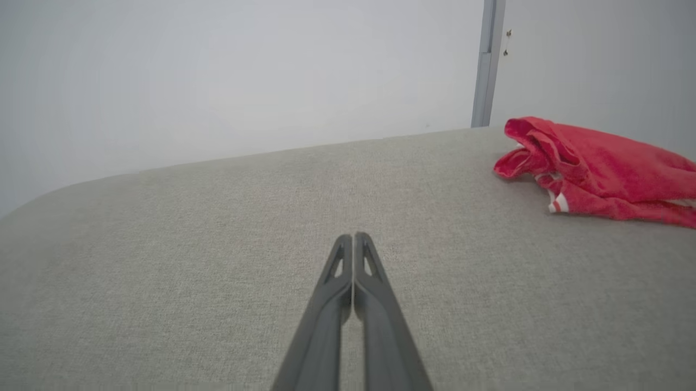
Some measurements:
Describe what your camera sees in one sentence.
A gripper with its two dark fingers closed points over a grey, fabric-like surface, with a crumpled red cloth to the right and a pale wall behind.

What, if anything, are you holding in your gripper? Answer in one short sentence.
I'm not holding anything.

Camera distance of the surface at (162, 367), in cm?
19.2

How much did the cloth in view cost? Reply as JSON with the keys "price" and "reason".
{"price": null, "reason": "The photo doesn't show what the cloth cost, so I can't tell."}

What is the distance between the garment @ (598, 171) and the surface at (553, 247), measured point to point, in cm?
10.4

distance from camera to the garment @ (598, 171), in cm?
25.2

